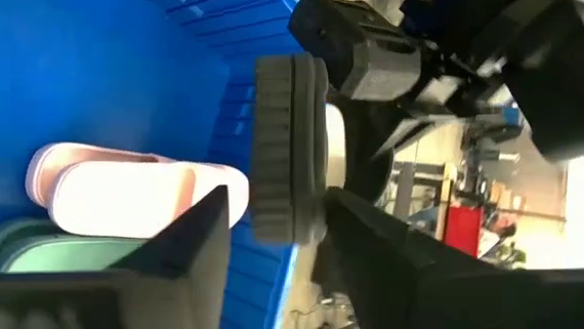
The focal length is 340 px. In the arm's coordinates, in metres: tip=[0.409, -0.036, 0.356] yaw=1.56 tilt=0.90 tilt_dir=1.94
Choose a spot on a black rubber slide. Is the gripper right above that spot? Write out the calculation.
Black rubber slide: at (289, 153)
Spot straight below the gripper: (286, 198)
Offset right in the picture ≈ -0.002 m
Offset up in the picture ≈ 0.015 m
Picture right, in the arm's axes = (cos(yaw), sin(yaw)) = (cos(1.56), sin(1.56)) = (0.011, 1.000)
Picture up, in the arm's axes = (-sin(yaw), cos(yaw)) = (-1.000, 0.011)
Move = offset right · picture right + offset up · picture up = -0.002 · (0.011, 1.000) + 0.015 · (-1.000, 0.011) = (-0.015, -0.002) m
Goal = tip + move = (0.409, -0.036) + (-0.015, -0.002) = (0.394, -0.038) m
Distance to move = √((-0.015)² + (-0.002)²) = 0.015 m
Lined up (within 0.02 m)? 0.015 < 0.02, so yes
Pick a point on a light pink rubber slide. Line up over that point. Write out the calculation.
Light pink rubber slide: at (99, 187)
Spot straight below the gripper: (286, 198)
Offset right in the picture ≈ 0.057 m (as if seen from straight overhead; perspective puts the point's pixel left of the landing spot)
Offset up in the picture ≈ -0.040 m (as if seen from straight overhead; perspective puts the point's pixel above the landing spot)
Picture right, in the arm's axes = (cos(yaw), sin(yaw)) = (cos(1.56), sin(1.56)) = (0.011, 1.000)
Picture up, in the arm's axes = (-sin(yaw), cos(yaw)) = (-1.000, 0.011)
Move = offset right · picture right + offset up · picture up = 0.057 · (0.011, 1.000) + (-0.040) · (-1.000, 0.011) = (0.041, 0.057) m
Goal = tip + move = (0.409, -0.036) + (0.041, 0.057) = (0.450, 0.021) m
Distance to move = √(0.041² + 0.057²) = 0.070 m
Lined up before moving (within 0.02 m)? 0.070 ≥ 0.02, so no
